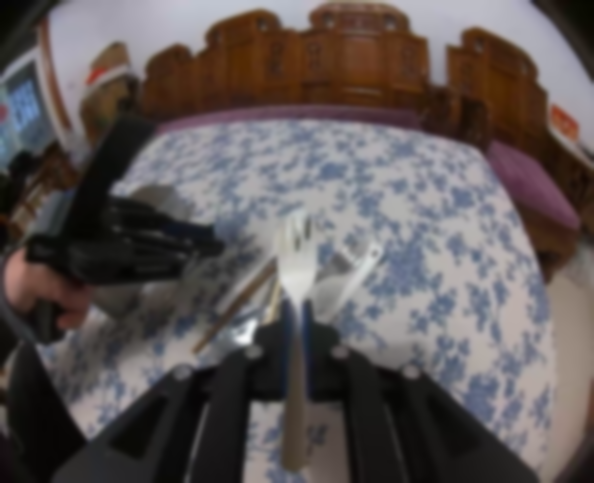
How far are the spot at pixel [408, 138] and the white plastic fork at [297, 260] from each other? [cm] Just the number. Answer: 49.2
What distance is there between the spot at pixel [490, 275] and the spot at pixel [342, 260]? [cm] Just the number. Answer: 19.8
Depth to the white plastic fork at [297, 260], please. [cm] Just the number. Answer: 15.2
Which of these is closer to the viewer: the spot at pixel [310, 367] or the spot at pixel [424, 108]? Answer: spot at pixel [310, 367]
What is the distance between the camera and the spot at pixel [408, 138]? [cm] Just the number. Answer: 45.4
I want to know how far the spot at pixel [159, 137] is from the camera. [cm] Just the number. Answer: 71.2
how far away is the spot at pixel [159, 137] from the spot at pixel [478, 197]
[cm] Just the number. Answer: 102.4
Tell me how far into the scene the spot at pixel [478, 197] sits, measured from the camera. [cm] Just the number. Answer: 29.9
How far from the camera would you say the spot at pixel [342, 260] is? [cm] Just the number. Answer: 24.7
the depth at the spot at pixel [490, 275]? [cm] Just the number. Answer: 20.7
